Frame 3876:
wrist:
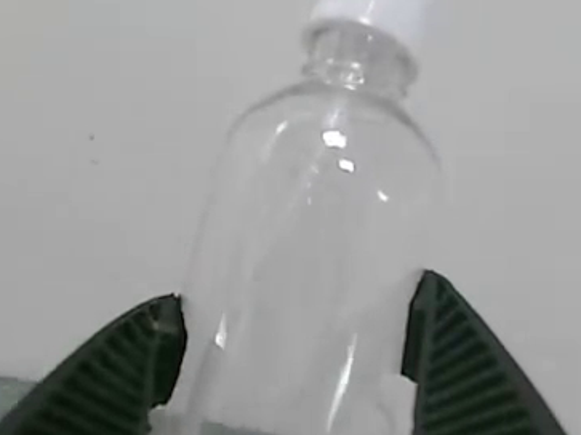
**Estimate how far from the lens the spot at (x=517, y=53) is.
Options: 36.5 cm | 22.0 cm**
36.5 cm

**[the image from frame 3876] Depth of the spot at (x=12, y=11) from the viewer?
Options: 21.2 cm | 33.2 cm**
33.2 cm

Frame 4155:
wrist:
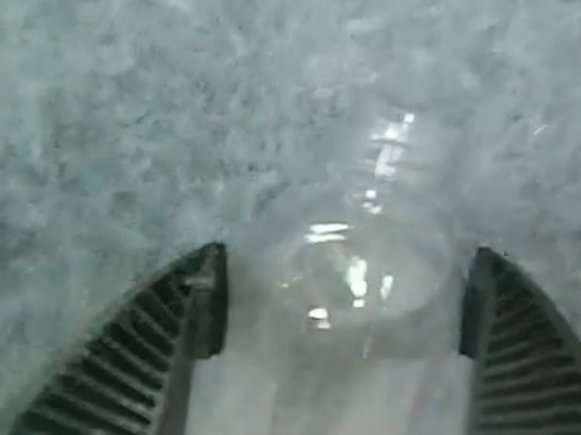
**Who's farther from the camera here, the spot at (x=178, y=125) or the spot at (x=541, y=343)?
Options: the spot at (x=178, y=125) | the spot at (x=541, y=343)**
the spot at (x=178, y=125)

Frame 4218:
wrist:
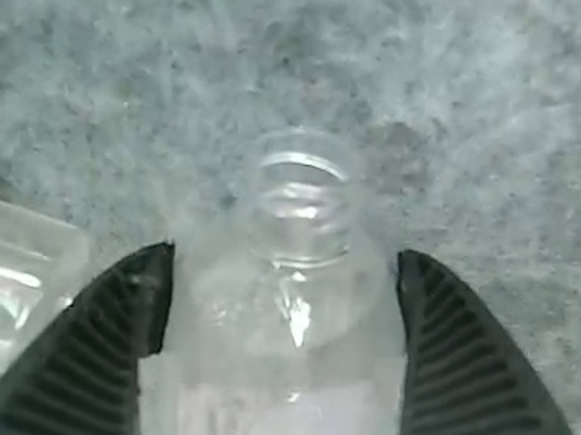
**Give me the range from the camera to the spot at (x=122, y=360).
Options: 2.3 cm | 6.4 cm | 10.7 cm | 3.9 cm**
10.7 cm

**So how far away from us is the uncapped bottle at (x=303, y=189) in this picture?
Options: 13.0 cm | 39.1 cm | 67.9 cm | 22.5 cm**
13.0 cm

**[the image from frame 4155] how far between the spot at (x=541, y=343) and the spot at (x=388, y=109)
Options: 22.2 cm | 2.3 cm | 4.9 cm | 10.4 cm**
4.9 cm

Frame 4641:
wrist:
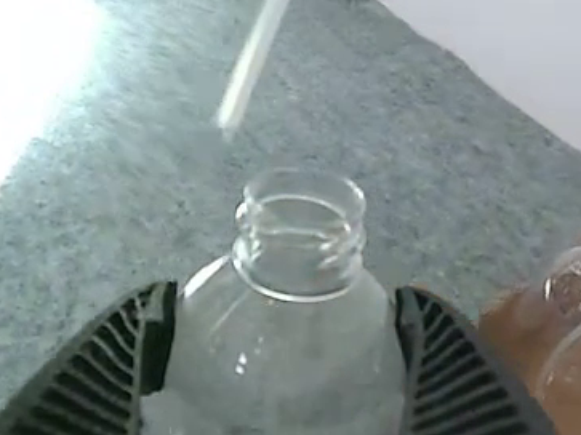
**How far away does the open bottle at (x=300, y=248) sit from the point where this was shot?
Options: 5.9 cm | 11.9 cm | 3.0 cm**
11.9 cm

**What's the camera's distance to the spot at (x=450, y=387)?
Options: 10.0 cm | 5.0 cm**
10.0 cm

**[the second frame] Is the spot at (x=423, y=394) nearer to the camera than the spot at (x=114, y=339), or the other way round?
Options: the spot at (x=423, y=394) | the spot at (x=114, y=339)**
the spot at (x=114, y=339)

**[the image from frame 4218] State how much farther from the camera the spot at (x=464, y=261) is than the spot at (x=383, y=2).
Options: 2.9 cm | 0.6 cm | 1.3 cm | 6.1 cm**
2.9 cm

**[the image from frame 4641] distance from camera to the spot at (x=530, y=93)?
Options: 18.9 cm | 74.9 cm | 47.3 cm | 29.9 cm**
47.3 cm

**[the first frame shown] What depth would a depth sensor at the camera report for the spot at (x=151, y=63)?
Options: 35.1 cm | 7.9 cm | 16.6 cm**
35.1 cm

